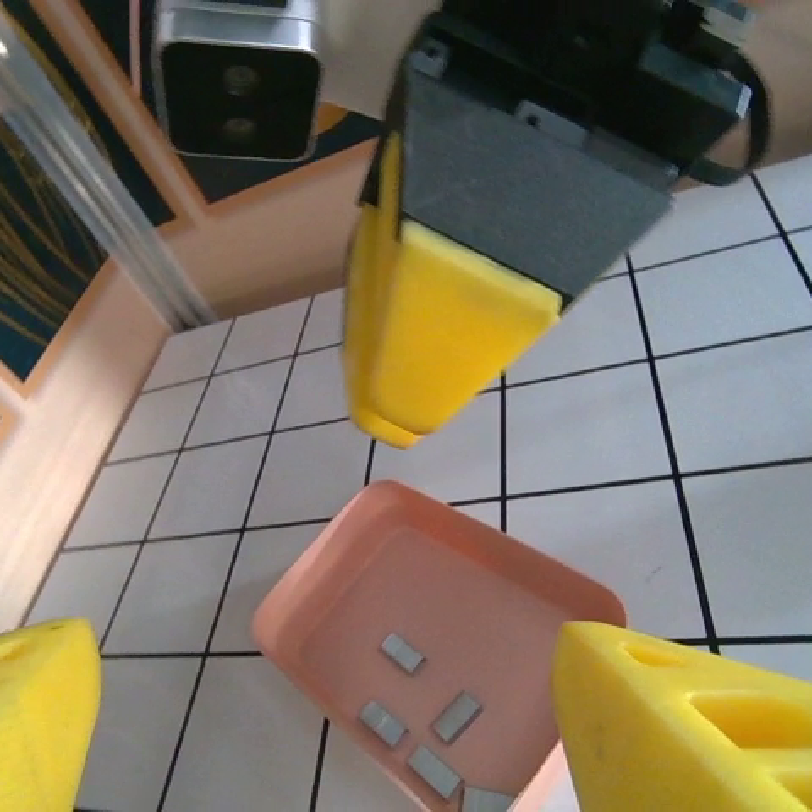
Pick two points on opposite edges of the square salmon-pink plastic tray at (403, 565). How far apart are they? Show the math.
True span ~ 13.5 cm
Edges: (367, 749), (489, 529)
Span in the image = sqrt((489 - 367)**2 + (749 - 529)**2) = 252 px
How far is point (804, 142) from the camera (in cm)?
56.8
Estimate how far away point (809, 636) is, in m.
0.301
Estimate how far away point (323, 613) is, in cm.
42.4
